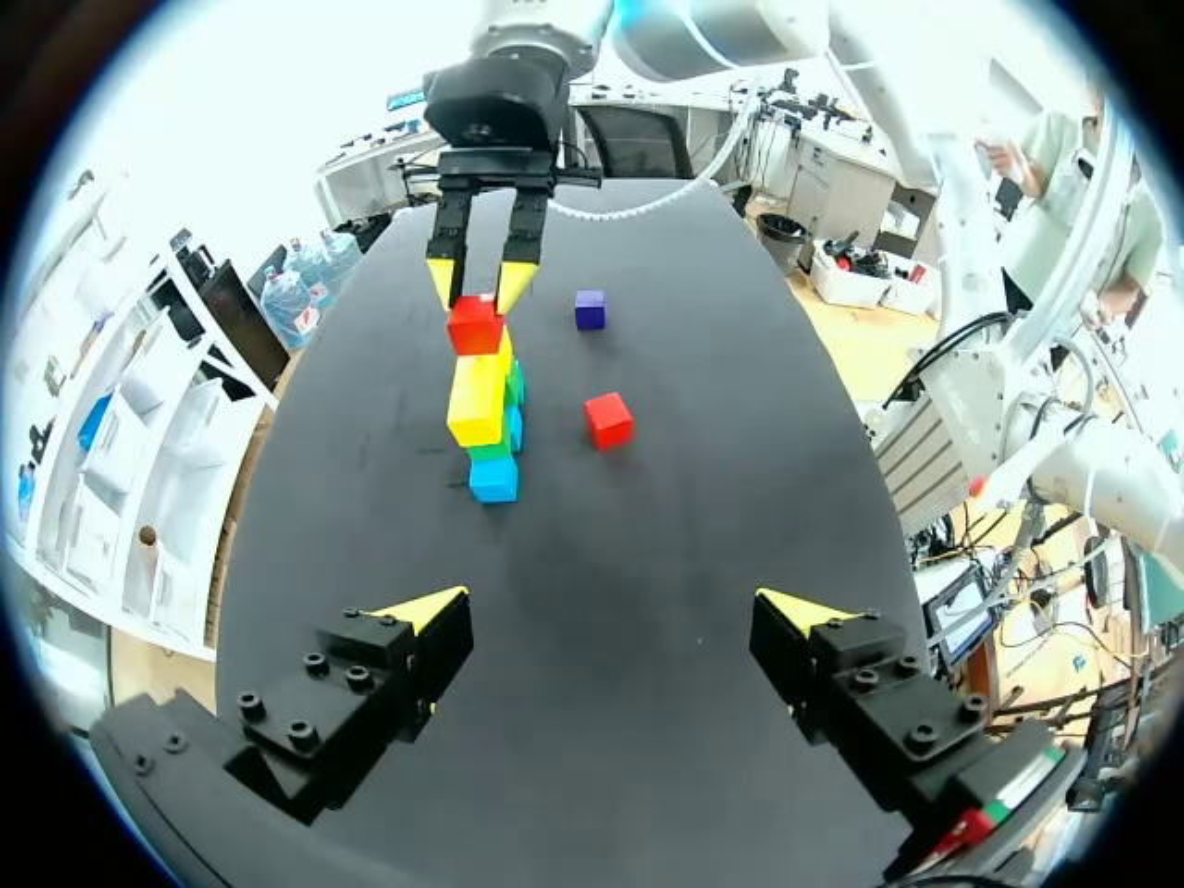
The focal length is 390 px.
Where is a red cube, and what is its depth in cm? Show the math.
Position in the image: (611, 424)
Edge pixels: (600, 395), (617, 445)
Apparent size = sqrt((617 - 600)^2 + (445 - 395)^2) = 53 px
True size ≈ 4.2 cm
Depth = focal length * true size / apparent size = 390 * 4.2 / 53 = 30.9 cm
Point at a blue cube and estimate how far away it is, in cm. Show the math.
Position in the image: (491, 476)
Edge pixels: (468, 483), (516, 479)
Apparent size = sqrt((516 - 468)^2 + (483 - 479)^2) = 48 px
True size ≈ 3.7 cm
Depth = focal length * true size / apparent size = 390 * 3.7 / 48 = 30.1 cm
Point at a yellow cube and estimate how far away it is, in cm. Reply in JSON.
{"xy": [478, 380], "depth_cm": 25.0}
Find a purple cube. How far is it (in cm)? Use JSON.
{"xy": [589, 300], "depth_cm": 38.5}
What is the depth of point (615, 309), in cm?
42.2
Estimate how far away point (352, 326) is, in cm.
43.6
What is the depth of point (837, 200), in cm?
135.2
